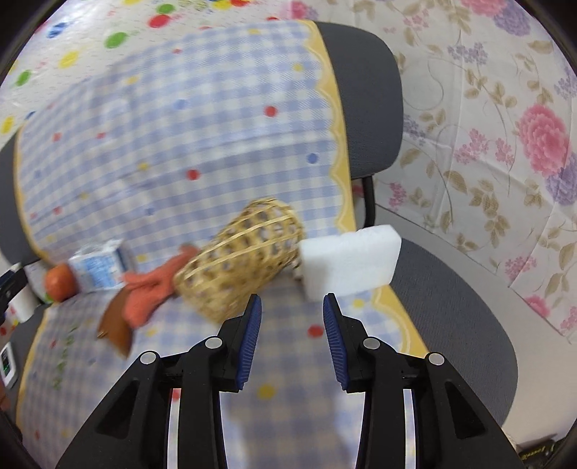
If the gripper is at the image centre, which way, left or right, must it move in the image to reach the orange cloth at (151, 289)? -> left
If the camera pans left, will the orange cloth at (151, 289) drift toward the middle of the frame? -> yes
